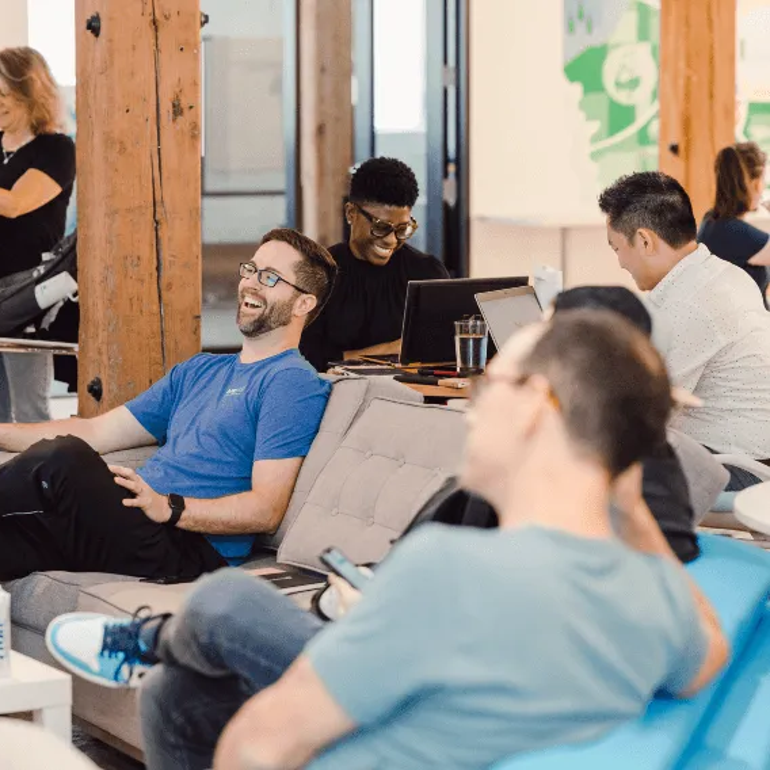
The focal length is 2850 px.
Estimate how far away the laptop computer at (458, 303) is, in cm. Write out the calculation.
Opposite edges: (406, 288), (527, 284)
True span parallel to the image plane ≈ 34.7 cm
Span in the image = √((527 - 406)² + (288 - 284)²) = 121 px
Distance from the camera = focal length × true span / span in the image = 2850 × 34.7 / 121 = 817.3 cm
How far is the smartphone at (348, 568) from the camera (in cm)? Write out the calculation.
Opposite edges: (321, 552), (366, 583)
True span parallel to the image plane ≈ 7.5 cm
Span in the image = √((366 - 321)² + (583 - 552)²) = 55 px
Distance from the camera = focal length × true span / span in the image = 2850 × 7.5 / 55 = 388.6 cm
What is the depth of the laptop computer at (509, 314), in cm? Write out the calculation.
Opposite edges: (477, 293), (500, 348)
True span parallel to the image plane ≈ 16.2 cm
Span in the image = √((500 - 477)² + (348 - 293)²) = 60 px
Distance from the camera = focal length × true span / span in the image = 2850 × 16.2 / 60 = 769.5 cm
